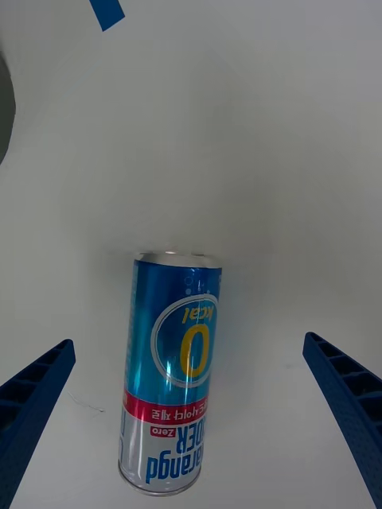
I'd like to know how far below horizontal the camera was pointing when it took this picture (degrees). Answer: 77
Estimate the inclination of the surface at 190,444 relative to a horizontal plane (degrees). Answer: 54
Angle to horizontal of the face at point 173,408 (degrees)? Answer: 25
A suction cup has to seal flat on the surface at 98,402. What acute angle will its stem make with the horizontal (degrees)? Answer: 90
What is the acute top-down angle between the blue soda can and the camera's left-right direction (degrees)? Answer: 85
